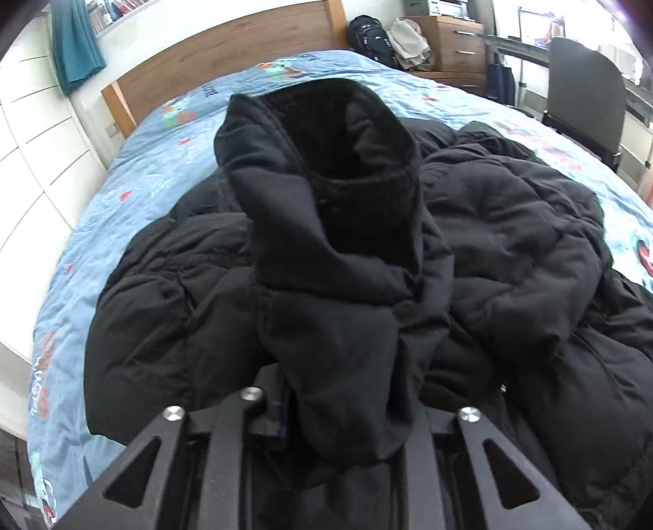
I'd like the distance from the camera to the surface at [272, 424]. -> 0.068 metres
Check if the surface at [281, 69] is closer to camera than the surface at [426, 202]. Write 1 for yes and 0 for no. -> 0
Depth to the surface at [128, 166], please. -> 0.763 metres
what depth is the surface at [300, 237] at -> 0.071 metres
